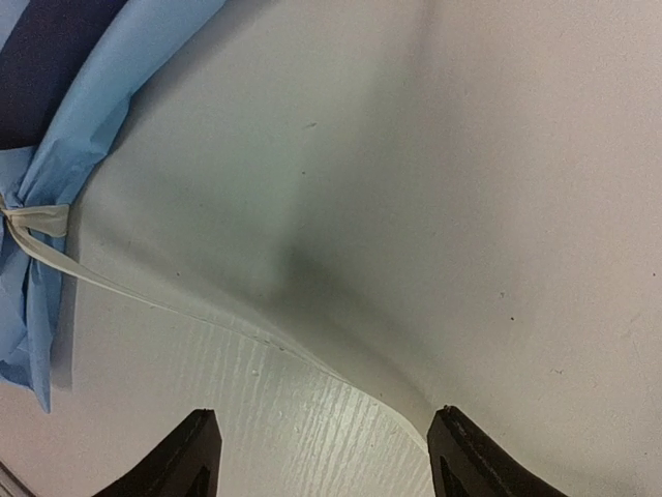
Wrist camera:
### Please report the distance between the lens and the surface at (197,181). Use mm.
178

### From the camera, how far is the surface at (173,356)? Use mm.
179

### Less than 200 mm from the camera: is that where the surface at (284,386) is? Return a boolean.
True

